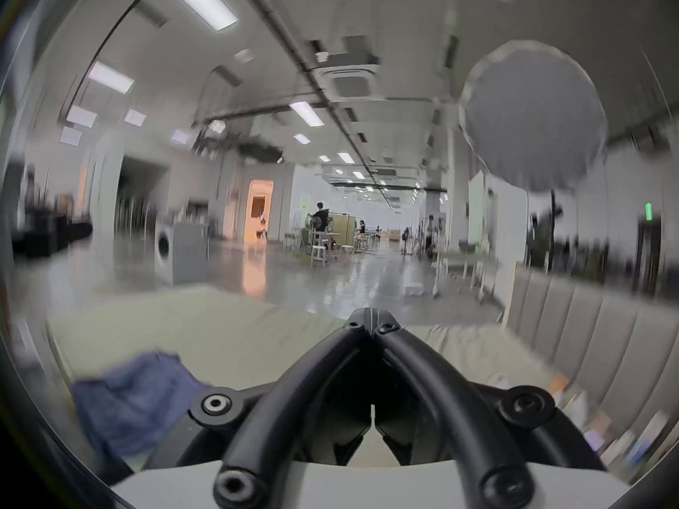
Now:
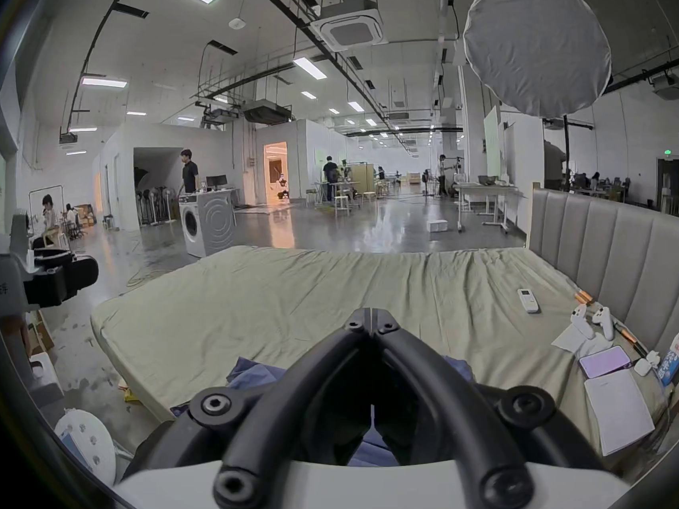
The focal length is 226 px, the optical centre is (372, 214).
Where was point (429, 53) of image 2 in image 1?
[422, 114]
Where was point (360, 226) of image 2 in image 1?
[333, 280]
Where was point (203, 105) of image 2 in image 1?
[198, 129]
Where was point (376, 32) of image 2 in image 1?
[375, 87]
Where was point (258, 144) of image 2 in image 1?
[245, 179]
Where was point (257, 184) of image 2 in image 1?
[238, 218]
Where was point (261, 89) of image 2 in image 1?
[256, 125]
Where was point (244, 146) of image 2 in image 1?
[231, 178]
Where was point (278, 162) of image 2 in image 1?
[262, 200]
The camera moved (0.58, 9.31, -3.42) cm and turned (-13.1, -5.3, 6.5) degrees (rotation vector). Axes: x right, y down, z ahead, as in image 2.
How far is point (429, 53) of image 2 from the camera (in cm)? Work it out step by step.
Match in image 1: (422, 114)
Lens distortion: too large to triangulate
Estimated depth: about 572.0 cm
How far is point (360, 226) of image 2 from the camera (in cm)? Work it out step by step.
Match in image 1: (333, 280)
Lens distortion: small
With the camera's turn undone = (333, 280) rotated by (13.1, 5.3, -6.5) degrees = (360, 229)
Disparity in y = 229 - 226 = 3 px, too small to triangulate
Estimated depth: about 412.0 cm
